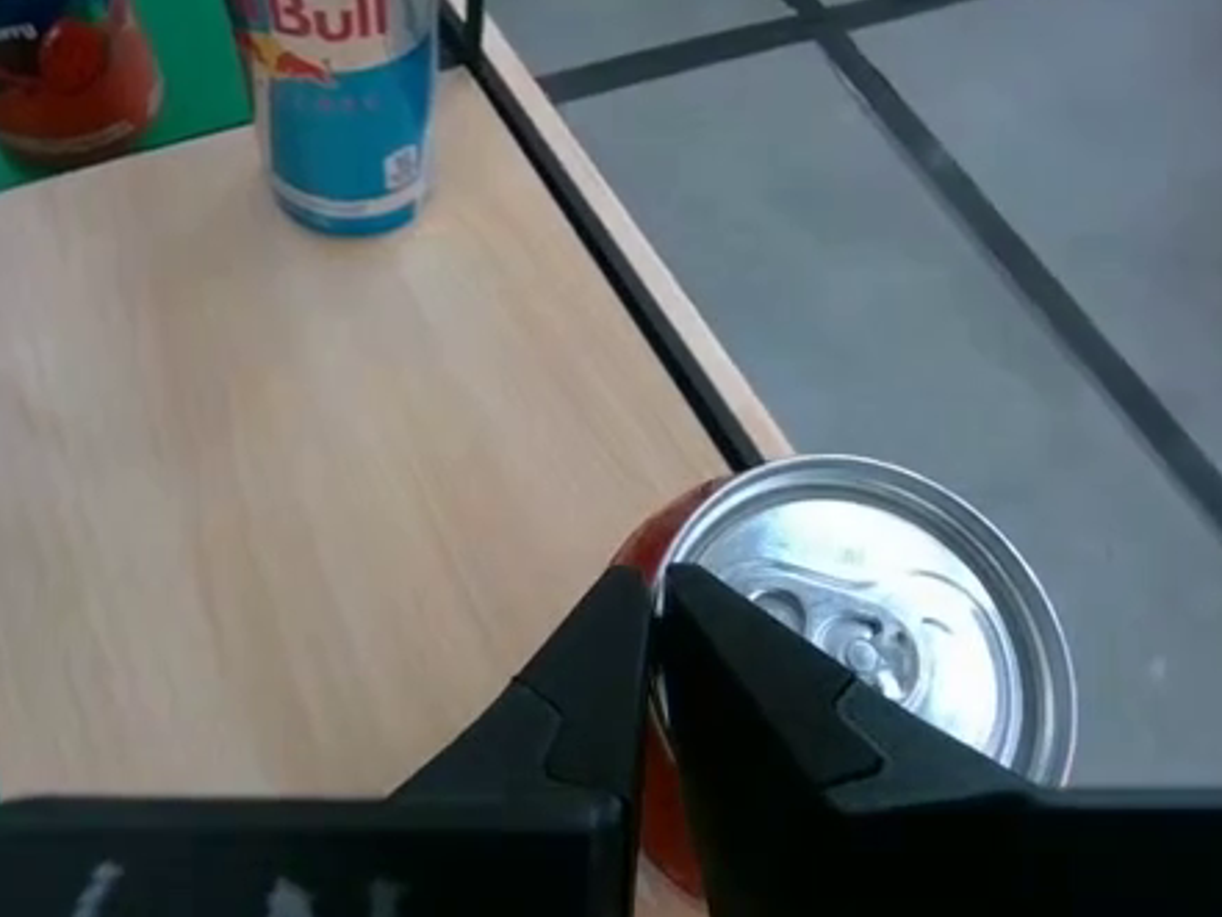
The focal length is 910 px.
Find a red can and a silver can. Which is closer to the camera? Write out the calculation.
Red can: pixel (31, 26), depth ≈ 27.5 cm
Silver can: pixel (832, 536), depth ≈ 11.9 cm
Compare the depths: 11.9 < 27.5
Answer: silver can
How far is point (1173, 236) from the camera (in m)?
1.57
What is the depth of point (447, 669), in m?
0.22
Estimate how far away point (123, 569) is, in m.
0.22
